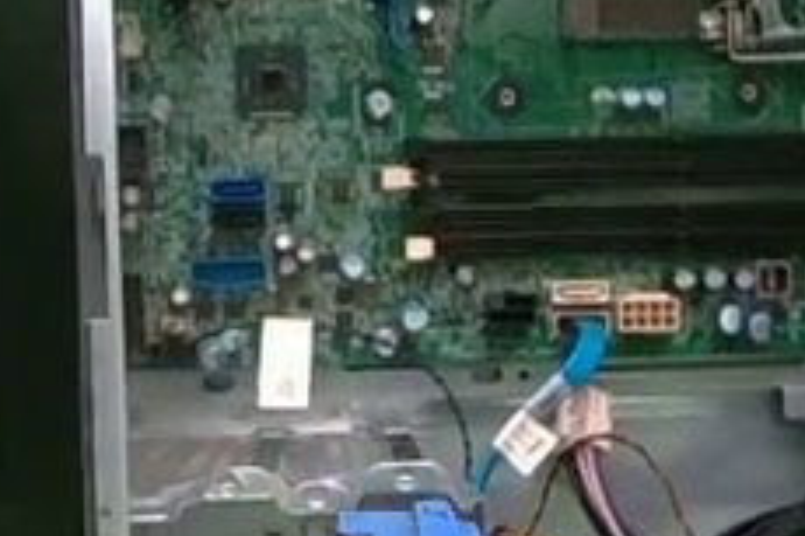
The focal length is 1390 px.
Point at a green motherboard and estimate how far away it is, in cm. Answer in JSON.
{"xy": [446, 99], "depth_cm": 42.1}
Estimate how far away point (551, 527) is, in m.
0.432
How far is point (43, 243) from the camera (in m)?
0.264
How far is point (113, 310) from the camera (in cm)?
27.1
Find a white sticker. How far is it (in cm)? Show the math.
Position in the image: (288, 341)
Edges: (285, 317), (285, 408)
Span in pixels = 408 - 317 = 91 px
Actual span ≈ 2.4 cm
Depth = focal length × actual span / span in pixels = 1390 × 2.4 / 91 = 36.7 cm
